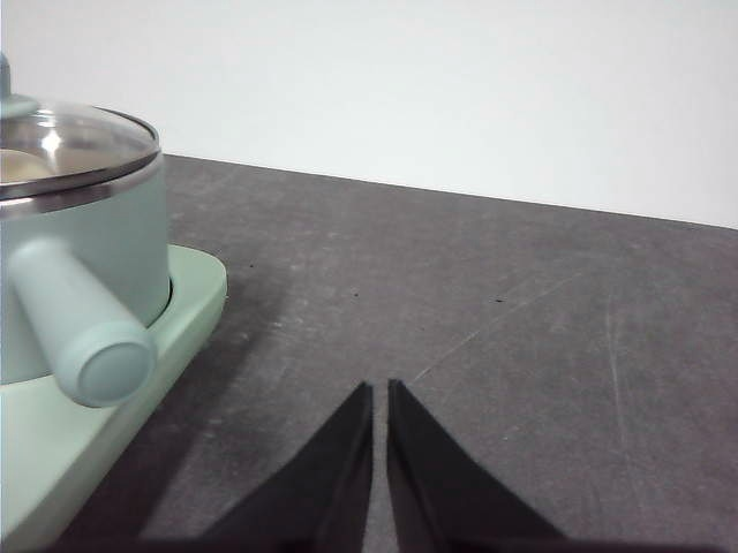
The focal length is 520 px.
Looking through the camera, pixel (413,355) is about 0.380 meters away.
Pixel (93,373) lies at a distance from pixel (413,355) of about 0.245 meters.
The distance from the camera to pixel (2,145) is 0.297 meters.
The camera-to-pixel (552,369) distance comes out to 0.381 meters.
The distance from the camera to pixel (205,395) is 0.322 meters.
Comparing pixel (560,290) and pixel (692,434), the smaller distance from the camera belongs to pixel (692,434).
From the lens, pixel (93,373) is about 0.166 meters away.
